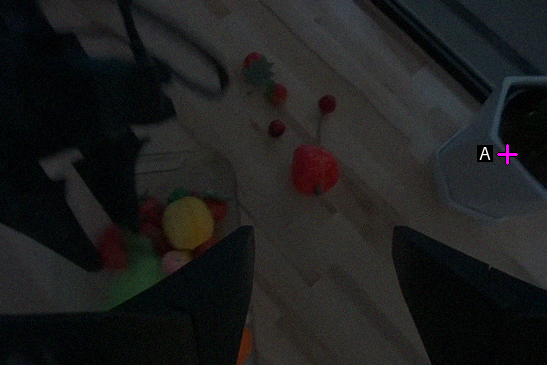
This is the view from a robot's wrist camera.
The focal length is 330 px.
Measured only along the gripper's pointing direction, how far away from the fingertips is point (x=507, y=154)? In the pointing direction, the distance still to close between the jaws and point (x=507, y=154) is 200 mm.
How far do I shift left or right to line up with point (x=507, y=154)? The sideways correction needed to align the end effector with point (x=507, y=154) is 180 mm to the right.
